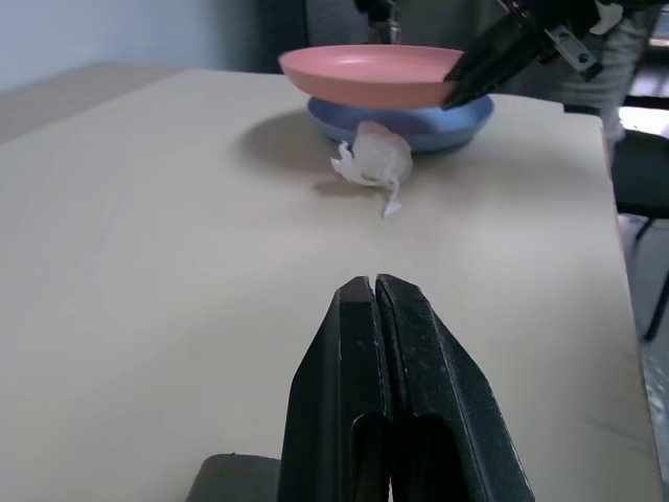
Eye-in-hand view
I want to know how far point (450, 101) is from the camera. Answer in a sentence.
I'd estimate 12.8 inches.

Distance from camera to point (643, 387): does it exceed 10 inches? Write 1 for yes and 0 for no.
0

Not the pixel distance, the real one: how far is point (560, 22) from point (343, 167)? Tell me briefly.
Just about 7.1 inches.

